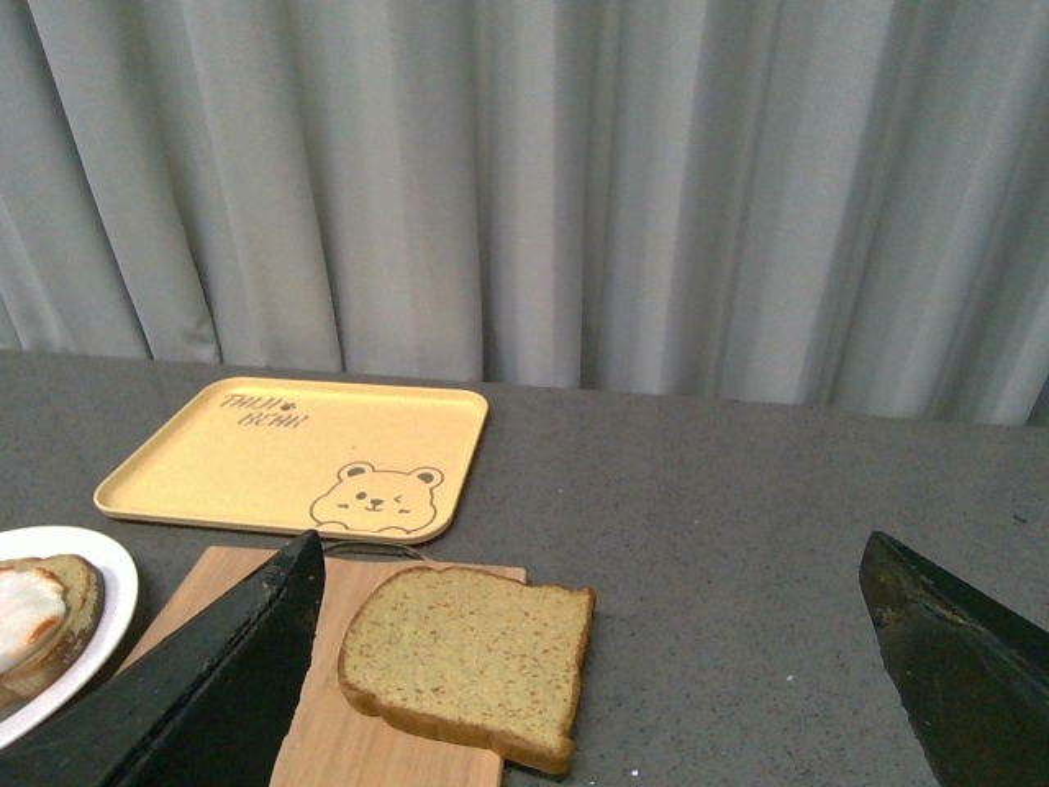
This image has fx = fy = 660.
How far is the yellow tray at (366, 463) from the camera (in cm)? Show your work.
Actual size ~ 30.8 cm
Opposite edges: (139, 448), (468, 468)
Size in the image = sqrt((468 - 139)**2 + (468 - 448)**2) = 330 px
Distance = focal length * actual size / size in the image = 660 * 30.8 / 330 = 61.6 cm
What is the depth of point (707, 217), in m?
0.641
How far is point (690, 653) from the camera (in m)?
0.416
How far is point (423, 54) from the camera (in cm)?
56.0
